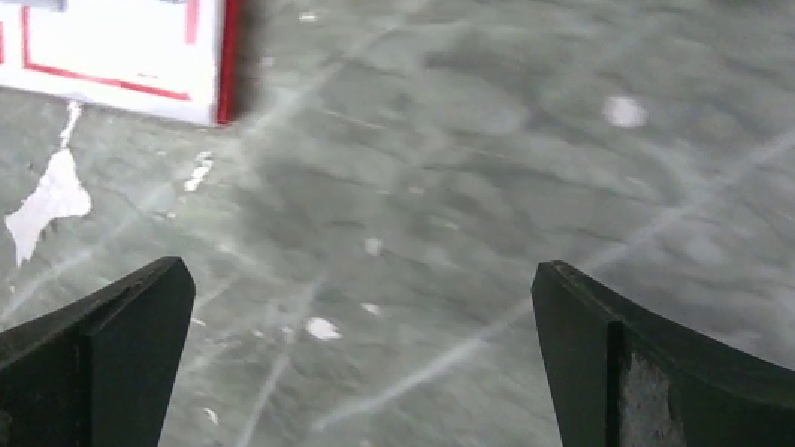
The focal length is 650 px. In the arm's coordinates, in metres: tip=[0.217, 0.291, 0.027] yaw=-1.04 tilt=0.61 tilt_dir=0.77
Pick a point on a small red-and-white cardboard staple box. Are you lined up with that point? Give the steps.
Small red-and-white cardboard staple box: at (90, 11)
Going straight down, the gripper lands at: (375, 247)
Offset right in the picture ≈ -0.062 m
Offset up in the picture ≈ 0.058 m
Picture right, in the arm's axes = (cos(yaw), sin(yaw)) = (cos(-1.04), sin(-1.04)) = (0.506, -0.862)
Picture up, in the arm's axes = (-sin(yaw), cos(yaw)) = (0.862, 0.506)
Move = offset right · picture right + offset up · picture up = -0.062 · (0.506, -0.862) + 0.058 · (0.862, 0.506) = (0.019, 0.083) m
New position = tip + move = (0.217, 0.291) + (0.019, 0.083) = (0.236, 0.374) m
Length of the move = √(0.019² + 0.083²) = 0.085 m
Lined up (within 0.02 m)? 0.085 ≥ 0.02, so no
